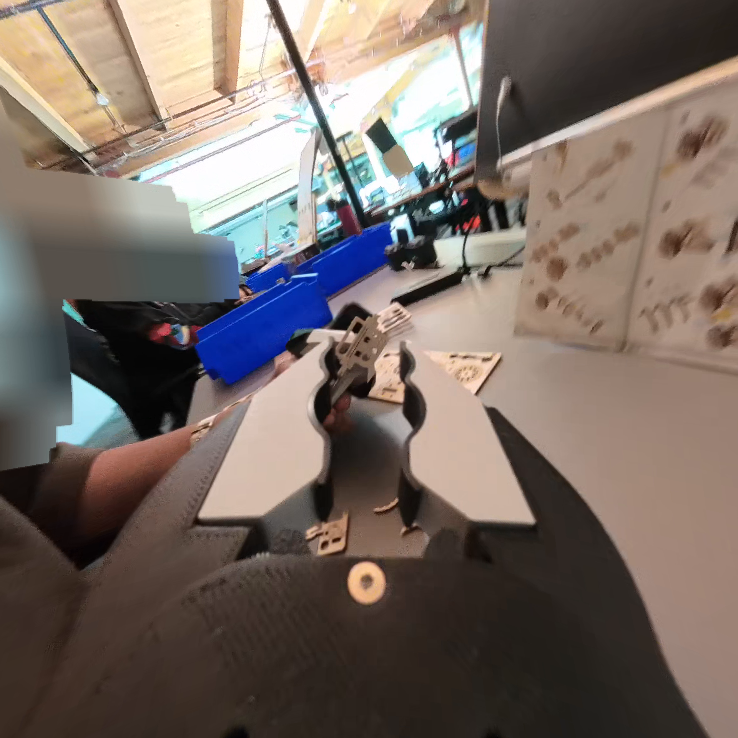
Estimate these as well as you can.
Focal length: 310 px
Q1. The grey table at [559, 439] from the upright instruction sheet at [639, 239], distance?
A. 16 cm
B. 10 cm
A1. A

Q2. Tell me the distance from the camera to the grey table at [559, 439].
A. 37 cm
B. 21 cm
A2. B

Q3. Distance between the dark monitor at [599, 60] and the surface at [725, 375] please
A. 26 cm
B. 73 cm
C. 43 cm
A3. A

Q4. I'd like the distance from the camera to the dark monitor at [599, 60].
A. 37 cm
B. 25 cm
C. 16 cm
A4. B

